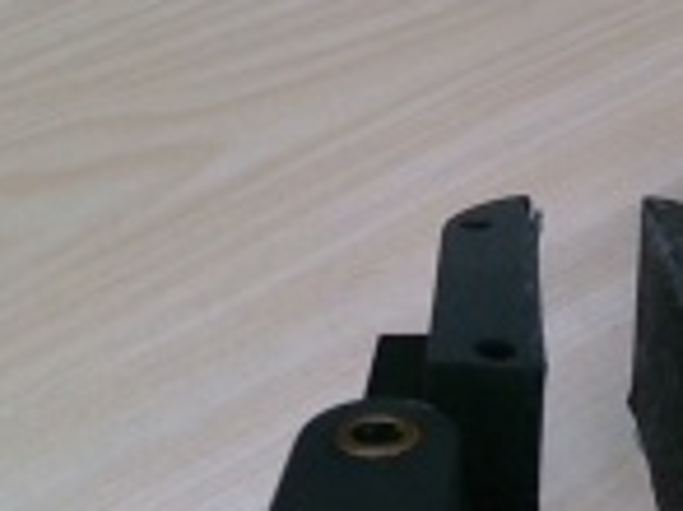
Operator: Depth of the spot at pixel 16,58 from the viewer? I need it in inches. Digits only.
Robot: 12.0
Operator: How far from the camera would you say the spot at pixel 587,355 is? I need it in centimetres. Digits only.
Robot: 22.8
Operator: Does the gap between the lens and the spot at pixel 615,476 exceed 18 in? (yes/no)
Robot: no
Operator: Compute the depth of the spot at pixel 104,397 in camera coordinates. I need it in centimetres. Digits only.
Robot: 22.9
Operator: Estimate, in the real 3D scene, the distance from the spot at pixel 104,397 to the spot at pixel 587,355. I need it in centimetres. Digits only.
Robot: 10.7
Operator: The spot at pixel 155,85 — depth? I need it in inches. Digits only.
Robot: 11.6
